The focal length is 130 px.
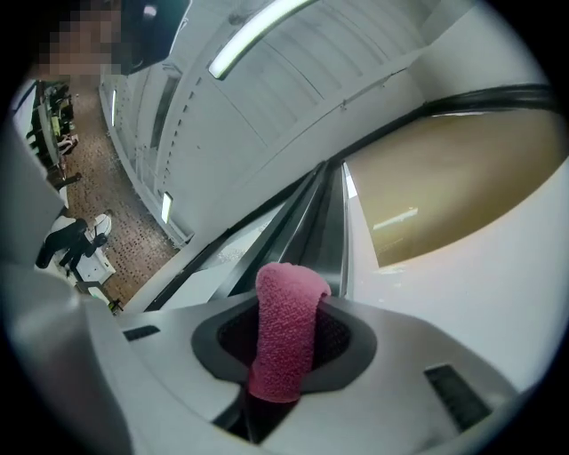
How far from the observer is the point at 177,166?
1879mm

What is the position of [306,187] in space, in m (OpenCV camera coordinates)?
(0.074, -0.128, 0.461)

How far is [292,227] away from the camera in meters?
0.258

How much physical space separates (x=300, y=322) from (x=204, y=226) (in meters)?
2.667

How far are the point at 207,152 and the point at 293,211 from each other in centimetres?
181.3

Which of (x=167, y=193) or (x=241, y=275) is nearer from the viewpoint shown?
(x=241, y=275)

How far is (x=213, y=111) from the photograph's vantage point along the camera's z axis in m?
1.173

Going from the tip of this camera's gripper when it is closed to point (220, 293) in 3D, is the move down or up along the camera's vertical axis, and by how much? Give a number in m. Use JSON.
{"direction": "down", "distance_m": 0.042}

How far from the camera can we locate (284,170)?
3.948 ft

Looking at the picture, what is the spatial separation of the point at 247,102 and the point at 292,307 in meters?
1.596

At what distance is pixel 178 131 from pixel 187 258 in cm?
211.1

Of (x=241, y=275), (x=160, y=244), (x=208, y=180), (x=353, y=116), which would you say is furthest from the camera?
(x=160, y=244)

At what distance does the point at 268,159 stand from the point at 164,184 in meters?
2.776

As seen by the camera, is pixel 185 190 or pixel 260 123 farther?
pixel 185 190

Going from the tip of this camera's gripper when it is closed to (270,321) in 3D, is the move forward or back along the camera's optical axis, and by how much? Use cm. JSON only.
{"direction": "back", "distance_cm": 2.8}

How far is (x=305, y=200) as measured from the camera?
358 millimetres

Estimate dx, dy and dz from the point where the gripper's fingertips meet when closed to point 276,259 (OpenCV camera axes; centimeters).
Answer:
(-0.5, -0.1, 8.1)

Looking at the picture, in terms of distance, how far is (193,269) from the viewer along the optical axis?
4.408 feet

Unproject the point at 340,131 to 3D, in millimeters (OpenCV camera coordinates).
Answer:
(418, -687, 856)

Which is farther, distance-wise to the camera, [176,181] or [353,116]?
[176,181]

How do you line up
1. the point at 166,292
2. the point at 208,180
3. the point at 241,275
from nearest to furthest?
1. the point at 241,275
2. the point at 166,292
3. the point at 208,180

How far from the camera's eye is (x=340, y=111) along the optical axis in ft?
2.575

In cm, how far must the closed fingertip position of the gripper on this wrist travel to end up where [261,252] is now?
11.5

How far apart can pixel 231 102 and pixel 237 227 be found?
149.1 centimetres

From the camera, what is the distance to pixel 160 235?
264.1 centimetres

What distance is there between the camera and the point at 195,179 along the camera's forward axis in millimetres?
1866

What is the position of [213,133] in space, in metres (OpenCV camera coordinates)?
(-0.858, -1.077, 1.330)
